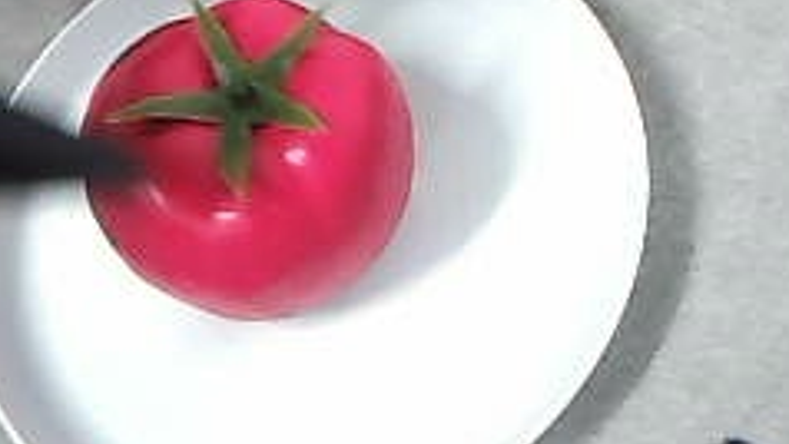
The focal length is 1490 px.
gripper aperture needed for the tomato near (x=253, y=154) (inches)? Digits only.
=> 3.1
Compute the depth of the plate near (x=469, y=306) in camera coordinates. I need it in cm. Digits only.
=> 37.2
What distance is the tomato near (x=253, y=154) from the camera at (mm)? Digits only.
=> 334
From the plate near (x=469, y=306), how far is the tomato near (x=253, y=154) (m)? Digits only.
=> 0.076
